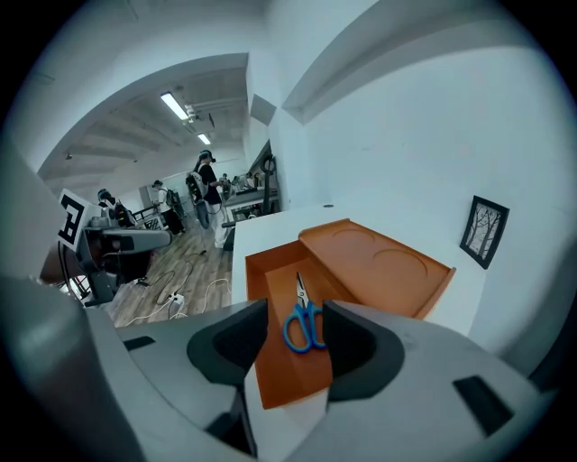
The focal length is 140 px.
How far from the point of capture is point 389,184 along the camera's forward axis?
1.767 feet

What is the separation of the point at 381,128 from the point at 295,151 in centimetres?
78.2

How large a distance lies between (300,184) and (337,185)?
0.415 metres

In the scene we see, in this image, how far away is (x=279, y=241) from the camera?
0.527 metres

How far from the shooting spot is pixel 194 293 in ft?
4.729

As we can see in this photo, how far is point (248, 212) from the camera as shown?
82.22 inches

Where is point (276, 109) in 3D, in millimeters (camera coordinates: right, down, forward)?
(-130, -1115, 998)

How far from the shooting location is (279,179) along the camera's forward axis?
1.388m

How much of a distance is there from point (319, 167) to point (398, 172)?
64.9cm

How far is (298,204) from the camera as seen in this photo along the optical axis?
1.272 meters

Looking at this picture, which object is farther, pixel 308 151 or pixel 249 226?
pixel 308 151

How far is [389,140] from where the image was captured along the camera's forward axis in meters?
0.460

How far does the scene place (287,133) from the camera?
3.427 ft

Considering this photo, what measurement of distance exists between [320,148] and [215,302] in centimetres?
182.6

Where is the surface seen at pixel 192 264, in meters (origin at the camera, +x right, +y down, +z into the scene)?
(-1.703, 0.575, 2.041)

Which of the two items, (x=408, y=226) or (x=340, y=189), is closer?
(x=408, y=226)

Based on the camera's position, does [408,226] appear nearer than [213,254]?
Yes
